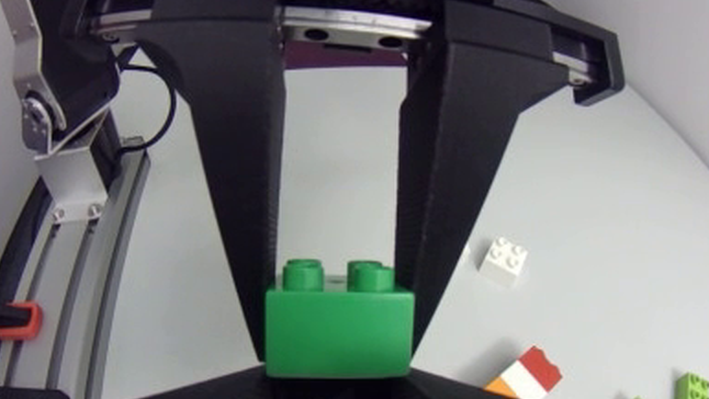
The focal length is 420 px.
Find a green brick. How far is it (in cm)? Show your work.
Position in the image: (337, 319)
Endpoints: (267, 319), (412, 319)
Span in pixels = 412 − 267 = 145 px
Actual span ≈ 3.1 cm
Distance from the camera = focal length × actual span ÷ span in pixels = 420 × 3.1 ÷ 145 = 9.0 cm
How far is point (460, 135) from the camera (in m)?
0.082
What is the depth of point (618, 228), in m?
0.388
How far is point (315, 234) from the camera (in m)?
0.358
